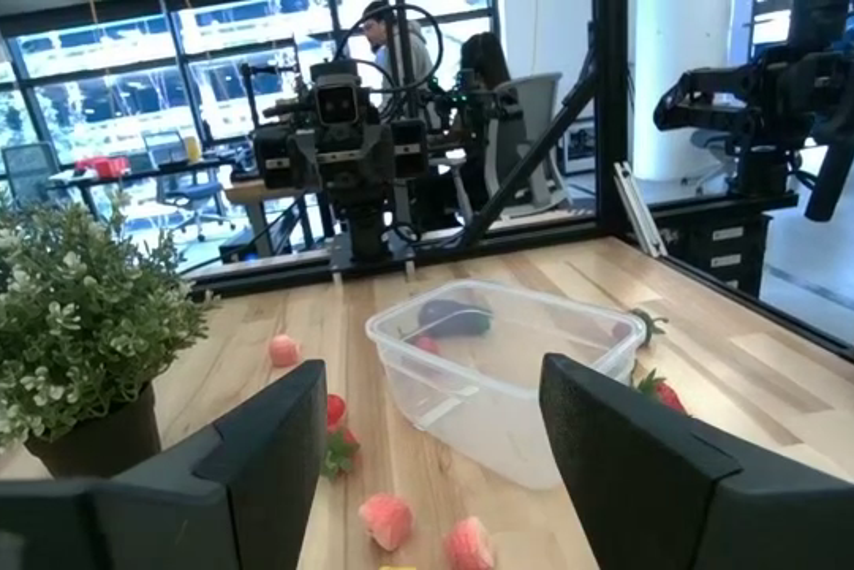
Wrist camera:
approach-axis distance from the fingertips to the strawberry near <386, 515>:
13.6 cm.
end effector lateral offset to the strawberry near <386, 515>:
0.8 cm to the left.
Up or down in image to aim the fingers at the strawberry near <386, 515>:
Down.
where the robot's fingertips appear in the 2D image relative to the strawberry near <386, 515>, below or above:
Above.
